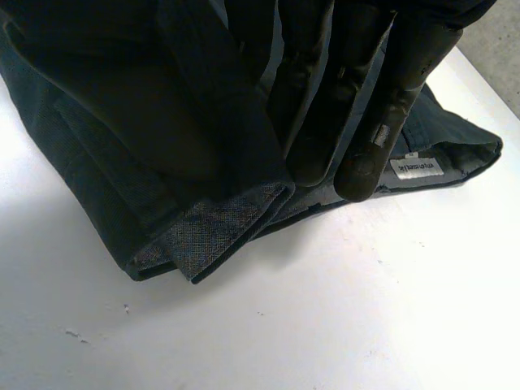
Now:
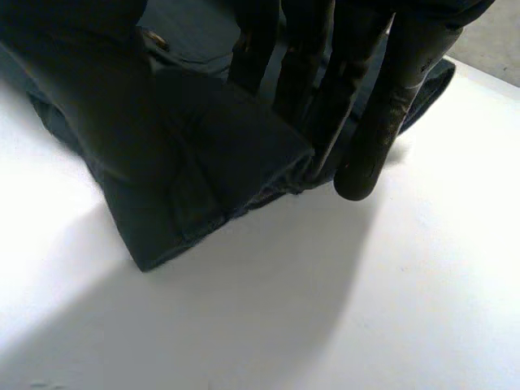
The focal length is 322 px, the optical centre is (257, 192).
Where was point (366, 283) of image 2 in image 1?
[336, 346]
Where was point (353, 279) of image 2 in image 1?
[324, 338]
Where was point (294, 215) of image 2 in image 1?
[290, 252]
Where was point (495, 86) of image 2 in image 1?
out of view
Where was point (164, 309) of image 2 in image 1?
[125, 314]
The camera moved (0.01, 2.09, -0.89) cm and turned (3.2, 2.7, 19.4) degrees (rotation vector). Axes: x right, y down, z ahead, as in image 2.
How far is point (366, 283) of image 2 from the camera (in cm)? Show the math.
Match in image 1: (336, 346)
Lens distortion: small
Without the rotation = (336, 346) rotated by (-3.2, -2.7, -19.4) degrees = (372, 333)
Shift in y = 333 - 283 = 50 px
Pixels from centre = 333 - 192 = 141 px
Depth = (focal length * move down - pixels from centre * move ahead) / shift = (322 * 2.09 - 141 * (-0.89)) / 50 = (672.98 - (-125.49)) / 50 = 798.47 / 50 = 16.0 cm
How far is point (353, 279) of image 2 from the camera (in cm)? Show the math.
Match in image 1: (324, 338)
Lens distortion: small
Without the rotation = (324, 338) rotated by (-3.2, -2.7, -19.4) degrees = (358, 329)
Shift in y = 329 - 279 = 50 px
Pixels from centre = 329 - 192 = 137 px
Depth = (focal length * move down - pixels from centre * move ahead) / shift = (322 * 2.09 - 137 * (-0.89)) / 50 = (672.98 - (-121.93)) / 50 = 794.91 / 50 = 15.9 cm
